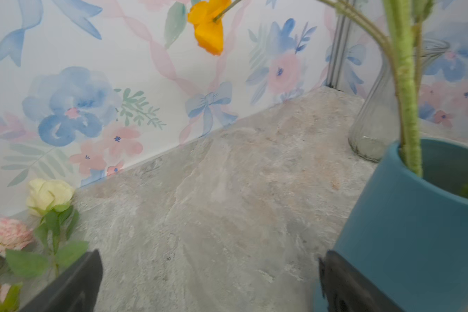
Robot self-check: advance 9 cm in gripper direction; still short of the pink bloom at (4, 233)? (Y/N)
Y
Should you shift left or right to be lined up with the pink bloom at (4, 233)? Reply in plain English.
With the gripper as reference, the pink bloom at (4, 233) sits to the left.
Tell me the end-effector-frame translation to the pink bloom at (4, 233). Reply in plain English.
Using the gripper's own axes, the move from the fingertips to the pink bloom at (4, 233) is 28.9 cm to the left, 18.5 cm down and 17.7 cm forward.
